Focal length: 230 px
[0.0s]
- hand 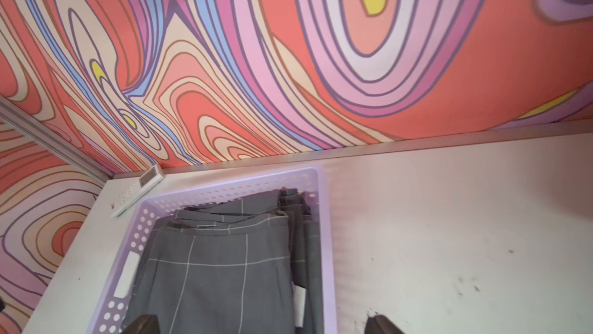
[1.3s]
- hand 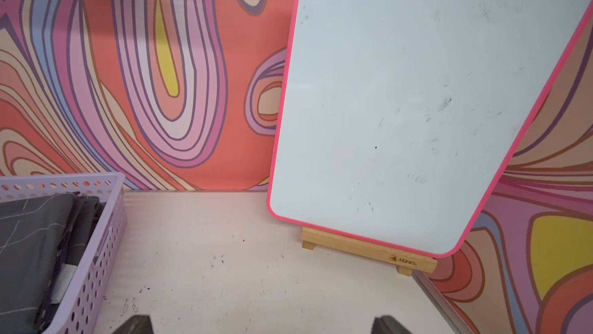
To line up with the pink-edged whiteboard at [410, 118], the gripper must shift right.
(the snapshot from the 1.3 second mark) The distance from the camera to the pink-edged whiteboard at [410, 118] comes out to 11.1 in.
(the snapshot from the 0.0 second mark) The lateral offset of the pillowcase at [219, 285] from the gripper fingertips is 2.7 in left.
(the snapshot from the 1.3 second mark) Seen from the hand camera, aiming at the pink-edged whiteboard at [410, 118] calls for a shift up.
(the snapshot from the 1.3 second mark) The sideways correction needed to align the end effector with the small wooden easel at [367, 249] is 5.8 in right.
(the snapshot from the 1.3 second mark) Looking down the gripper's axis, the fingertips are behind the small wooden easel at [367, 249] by 8.5 in.
